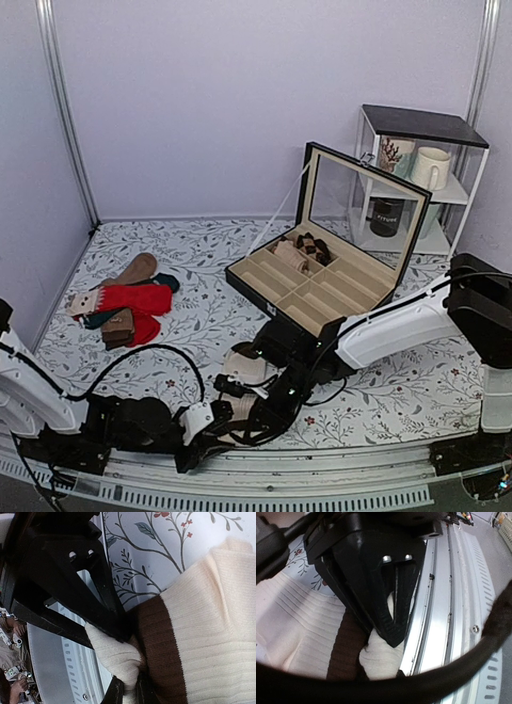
Sideways distance, fingertips to the metal rail @ 444,612, in cm? A rough figure will do.
7 to the right
Report the metal rail @ 444,612's offset above or below the gripper's aim line in the gripper's own frame. Give it in cm. A rough figure will do.
2 up
Report the depth value at the metal rail @ 444,612. Give it in cm. A rough figure will do. Number only.
14
